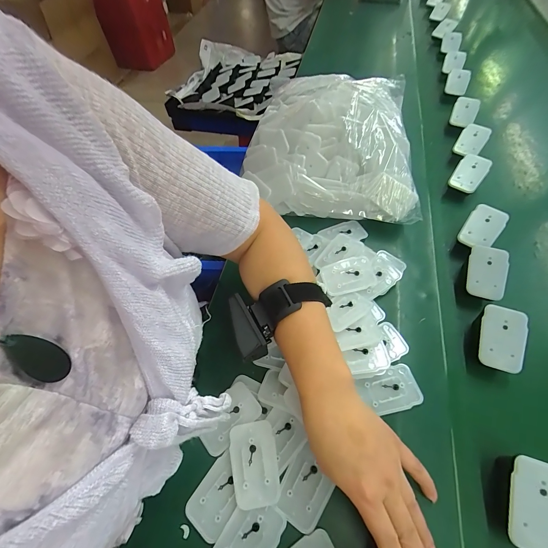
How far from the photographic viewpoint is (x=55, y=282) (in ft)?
0.485

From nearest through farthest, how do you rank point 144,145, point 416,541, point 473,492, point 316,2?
point 144,145
point 416,541
point 473,492
point 316,2

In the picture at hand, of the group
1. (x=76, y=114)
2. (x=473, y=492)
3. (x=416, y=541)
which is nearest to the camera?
(x=76, y=114)

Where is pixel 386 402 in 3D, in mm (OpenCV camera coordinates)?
(120, 137, 299)

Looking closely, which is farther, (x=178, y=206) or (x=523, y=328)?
(x=523, y=328)

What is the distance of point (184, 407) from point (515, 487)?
0.284m

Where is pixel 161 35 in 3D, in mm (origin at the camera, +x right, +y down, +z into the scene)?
(-707, -1491, 1756)

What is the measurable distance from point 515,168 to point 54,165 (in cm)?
63.7

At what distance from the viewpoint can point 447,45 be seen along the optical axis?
68.3 centimetres

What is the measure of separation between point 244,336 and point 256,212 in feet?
0.412

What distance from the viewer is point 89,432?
0.524 ft

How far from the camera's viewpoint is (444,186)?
0.466 meters

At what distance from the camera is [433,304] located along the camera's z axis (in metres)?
0.360

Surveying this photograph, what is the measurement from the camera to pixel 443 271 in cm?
40.6

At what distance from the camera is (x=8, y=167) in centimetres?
13.0

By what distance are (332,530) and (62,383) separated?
0.263 m

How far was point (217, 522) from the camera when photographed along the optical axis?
261 mm

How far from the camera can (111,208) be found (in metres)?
0.166

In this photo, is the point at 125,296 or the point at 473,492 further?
the point at 473,492

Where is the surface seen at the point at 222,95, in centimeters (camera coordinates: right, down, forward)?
(-17.2, -60.1, 94.6)

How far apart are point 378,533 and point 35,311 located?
0.277 meters

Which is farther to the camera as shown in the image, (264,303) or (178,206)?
(264,303)

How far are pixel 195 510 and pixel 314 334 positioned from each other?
0.667 ft
